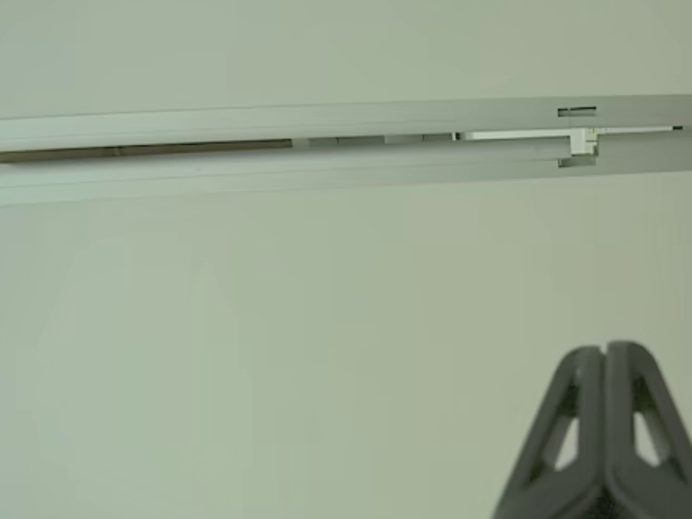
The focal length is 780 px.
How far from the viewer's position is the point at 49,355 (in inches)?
38.49

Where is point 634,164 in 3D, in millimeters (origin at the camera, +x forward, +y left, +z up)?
(719, -273, 94)

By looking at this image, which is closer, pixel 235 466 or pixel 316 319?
pixel 316 319

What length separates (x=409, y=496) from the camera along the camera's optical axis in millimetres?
1008

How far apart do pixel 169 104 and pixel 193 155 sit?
0.049 m

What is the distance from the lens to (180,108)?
2.644ft

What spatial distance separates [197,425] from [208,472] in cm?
7.9

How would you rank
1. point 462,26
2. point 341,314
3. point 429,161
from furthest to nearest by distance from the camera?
point 341,314 > point 429,161 > point 462,26

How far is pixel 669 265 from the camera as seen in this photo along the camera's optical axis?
2.507ft

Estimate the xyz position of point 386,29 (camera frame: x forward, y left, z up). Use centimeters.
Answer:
(71.4, -3.8, 20.1)

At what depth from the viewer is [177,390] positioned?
0.979 metres

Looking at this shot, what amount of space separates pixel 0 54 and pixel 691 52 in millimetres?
620

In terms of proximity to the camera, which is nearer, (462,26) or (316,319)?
(462,26)

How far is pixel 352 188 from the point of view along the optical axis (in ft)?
2.638

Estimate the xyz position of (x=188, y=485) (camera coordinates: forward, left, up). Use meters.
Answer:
(1.061, 0.189, -0.285)

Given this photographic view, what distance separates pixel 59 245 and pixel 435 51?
17.24 inches

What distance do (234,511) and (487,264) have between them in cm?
50.6

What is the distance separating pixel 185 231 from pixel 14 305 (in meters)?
0.213

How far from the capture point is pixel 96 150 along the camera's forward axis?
834 mm

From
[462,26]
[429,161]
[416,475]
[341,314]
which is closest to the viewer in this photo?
[462,26]

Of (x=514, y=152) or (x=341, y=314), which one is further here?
(x=341, y=314)

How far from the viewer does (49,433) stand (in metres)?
1.046

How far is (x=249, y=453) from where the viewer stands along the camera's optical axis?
3.332 ft
